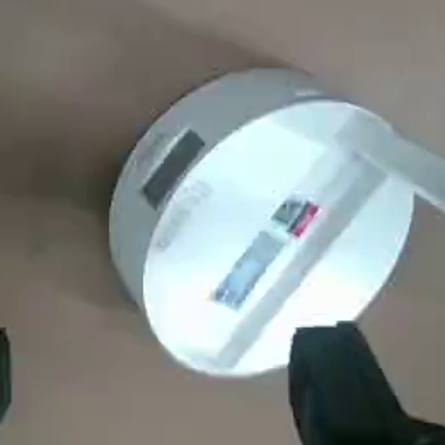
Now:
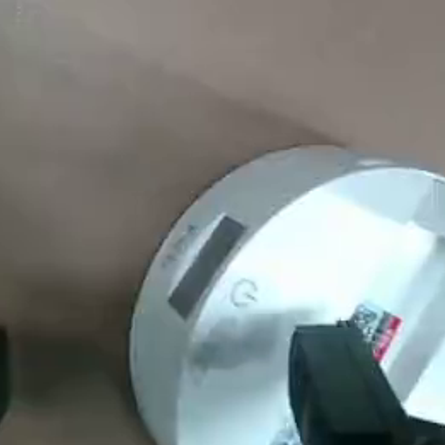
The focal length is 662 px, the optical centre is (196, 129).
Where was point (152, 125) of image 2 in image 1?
[135, 50]
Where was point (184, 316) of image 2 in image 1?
[154, 205]
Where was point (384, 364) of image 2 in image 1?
[302, 238]
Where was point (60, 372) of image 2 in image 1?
[55, 234]
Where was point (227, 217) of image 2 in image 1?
[191, 130]
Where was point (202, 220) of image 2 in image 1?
[170, 130]
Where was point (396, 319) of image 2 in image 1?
[315, 207]
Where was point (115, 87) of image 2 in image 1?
[107, 20]
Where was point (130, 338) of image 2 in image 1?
[109, 211]
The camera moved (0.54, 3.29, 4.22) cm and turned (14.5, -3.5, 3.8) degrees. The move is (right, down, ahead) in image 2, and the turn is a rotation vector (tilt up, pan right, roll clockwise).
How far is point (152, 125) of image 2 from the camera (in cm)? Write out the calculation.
In image 1: (135, 50)
Lens distortion: small
Corrected for the turn = (135, 50) rotated by (-14.5, 3.5, -3.8) degrees = (176, 221)
Disparity in y = 221 - 125 = 96 px
Pixels from centre = 221 - 129 = 92 px
Depth = (focal length × move down - pixels from centre × move ahead) / disparity = (662 × 3.29 - 92 × 4.22) / 96 = (2177.98 - 388.24) / 96 = 1789.74 / 96 = 18.6 cm
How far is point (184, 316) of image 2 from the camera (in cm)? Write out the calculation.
In image 1: (154, 205)
Lens distortion: small
Corrected for the turn = (154, 205) rotated by (-14.5, 3.5, -3.8) degrees = (205, 385)
Disparity in y = 385 - 316 = 69 px
Pixels from centre = 385 - 129 = 256 px
Depth = (focal length × move down - pixels from centre × move ahead) / disparity = (662 × 3.29 - 256 × 4.22) / 69 = (2177.98 - 1080.32) / 69 = 1097.66 / 69 = 15.9 cm
